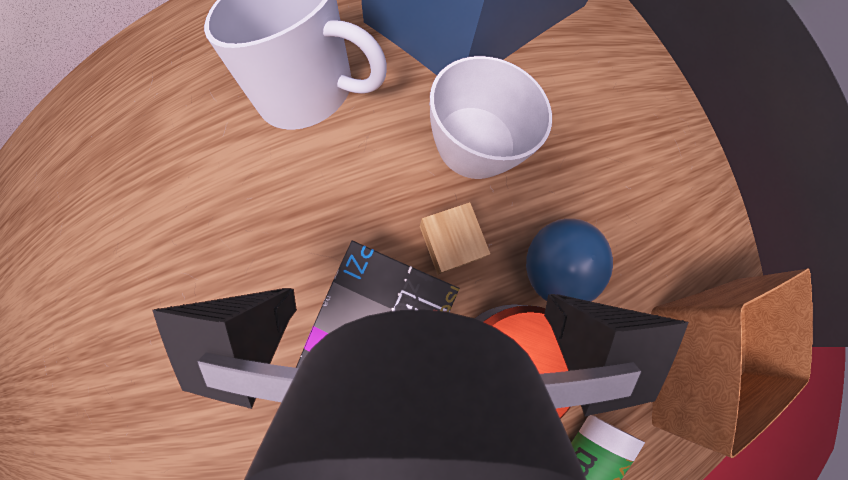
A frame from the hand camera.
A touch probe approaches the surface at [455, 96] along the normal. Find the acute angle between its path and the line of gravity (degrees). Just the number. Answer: 78
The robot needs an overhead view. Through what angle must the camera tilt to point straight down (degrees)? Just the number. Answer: 11
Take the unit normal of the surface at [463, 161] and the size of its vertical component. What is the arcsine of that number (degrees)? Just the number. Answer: 8
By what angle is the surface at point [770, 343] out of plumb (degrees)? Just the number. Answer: 0
